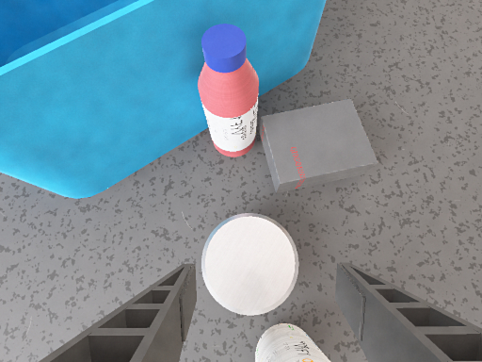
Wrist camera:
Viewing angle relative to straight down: 19°
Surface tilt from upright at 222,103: 23°
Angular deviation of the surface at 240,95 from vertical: 25°
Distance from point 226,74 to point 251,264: 0.153 meters
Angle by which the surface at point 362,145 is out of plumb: 90°
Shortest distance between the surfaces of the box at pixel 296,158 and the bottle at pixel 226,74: 0.005 meters
